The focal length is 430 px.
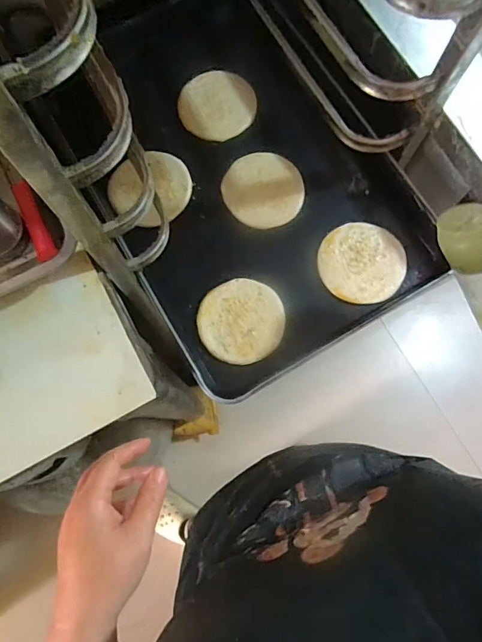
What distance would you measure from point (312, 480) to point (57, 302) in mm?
331

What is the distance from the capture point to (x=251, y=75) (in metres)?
0.673

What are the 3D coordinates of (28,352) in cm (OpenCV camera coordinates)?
(-23.2, 3.4, 46.9)

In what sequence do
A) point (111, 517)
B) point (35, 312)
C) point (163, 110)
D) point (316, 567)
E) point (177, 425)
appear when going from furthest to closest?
point (177, 425) → point (163, 110) → point (35, 312) → point (111, 517) → point (316, 567)

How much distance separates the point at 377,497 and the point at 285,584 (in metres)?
0.082

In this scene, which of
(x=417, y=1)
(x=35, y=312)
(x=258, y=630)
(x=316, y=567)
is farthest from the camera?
(x=35, y=312)

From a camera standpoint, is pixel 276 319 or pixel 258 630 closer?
pixel 258 630

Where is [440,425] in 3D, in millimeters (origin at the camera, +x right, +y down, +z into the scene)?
(580, 303, 1249)

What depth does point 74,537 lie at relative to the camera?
12.31 inches

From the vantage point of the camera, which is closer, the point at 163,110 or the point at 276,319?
the point at 276,319

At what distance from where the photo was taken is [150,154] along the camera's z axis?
0.649 m

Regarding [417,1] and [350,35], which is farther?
[350,35]

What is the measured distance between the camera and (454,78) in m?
0.494

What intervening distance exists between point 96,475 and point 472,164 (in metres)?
0.560

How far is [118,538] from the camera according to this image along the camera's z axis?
0.309 meters

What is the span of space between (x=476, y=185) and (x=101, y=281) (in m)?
0.487

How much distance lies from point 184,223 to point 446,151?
376 mm

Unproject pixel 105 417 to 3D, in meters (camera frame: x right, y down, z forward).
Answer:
(-0.143, 0.101, 0.452)

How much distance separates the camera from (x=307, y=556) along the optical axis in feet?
0.814

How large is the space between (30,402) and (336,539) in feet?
1.139

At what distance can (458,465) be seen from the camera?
1206 millimetres

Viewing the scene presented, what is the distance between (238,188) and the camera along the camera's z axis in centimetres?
65.4

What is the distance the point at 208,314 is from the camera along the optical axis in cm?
60.8
